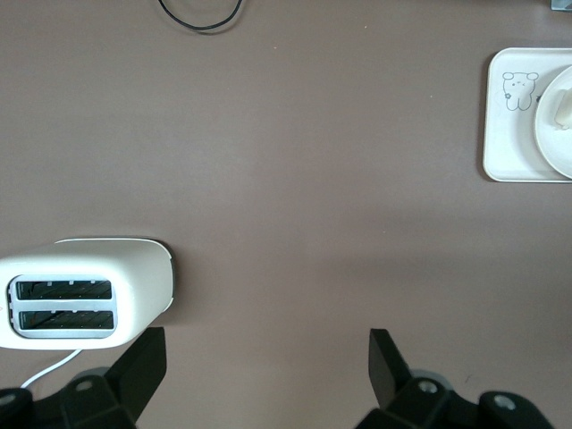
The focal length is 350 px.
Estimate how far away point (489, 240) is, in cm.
61.1
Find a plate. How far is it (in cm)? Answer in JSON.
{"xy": [556, 133], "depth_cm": 59.3}
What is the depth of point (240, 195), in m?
0.606
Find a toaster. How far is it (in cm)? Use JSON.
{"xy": [86, 291], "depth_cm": 49.4}
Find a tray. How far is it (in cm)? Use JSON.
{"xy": [508, 133], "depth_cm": 59.2}
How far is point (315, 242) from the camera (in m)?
0.613
